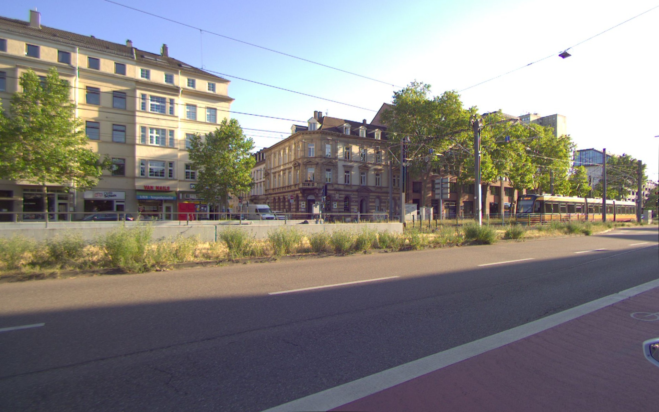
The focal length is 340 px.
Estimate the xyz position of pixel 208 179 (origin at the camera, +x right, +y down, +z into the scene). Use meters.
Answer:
(-12.13, -2.78, 33.15)

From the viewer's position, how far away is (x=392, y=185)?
194 feet

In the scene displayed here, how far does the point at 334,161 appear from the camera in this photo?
51988 mm

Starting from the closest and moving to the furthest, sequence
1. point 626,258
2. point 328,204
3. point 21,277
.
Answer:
point 21,277
point 626,258
point 328,204

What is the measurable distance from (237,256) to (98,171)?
26.6 meters

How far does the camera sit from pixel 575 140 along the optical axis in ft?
219

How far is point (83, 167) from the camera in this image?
92.4 feet

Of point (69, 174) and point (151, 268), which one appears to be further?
point (69, 174)

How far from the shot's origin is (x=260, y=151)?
70572 mm

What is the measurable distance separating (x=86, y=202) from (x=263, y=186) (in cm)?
3306

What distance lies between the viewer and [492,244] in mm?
13821

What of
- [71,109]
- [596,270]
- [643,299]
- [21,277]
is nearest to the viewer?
[643,299]

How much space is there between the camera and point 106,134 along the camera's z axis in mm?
34936

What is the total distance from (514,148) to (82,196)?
57.3 m

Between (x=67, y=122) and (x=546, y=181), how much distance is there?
59378 mm

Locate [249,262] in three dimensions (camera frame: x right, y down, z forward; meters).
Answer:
(-2.10, 1.31, 8.57)

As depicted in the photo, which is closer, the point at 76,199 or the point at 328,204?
the point at 76,199

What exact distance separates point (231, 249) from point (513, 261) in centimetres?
784

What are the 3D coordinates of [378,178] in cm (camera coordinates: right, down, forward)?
(788, -504, 5793)

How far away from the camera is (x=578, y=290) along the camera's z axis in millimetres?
6235

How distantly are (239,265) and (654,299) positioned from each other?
322 inches

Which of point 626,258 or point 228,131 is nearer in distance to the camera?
point 626,258

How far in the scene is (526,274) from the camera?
779cm
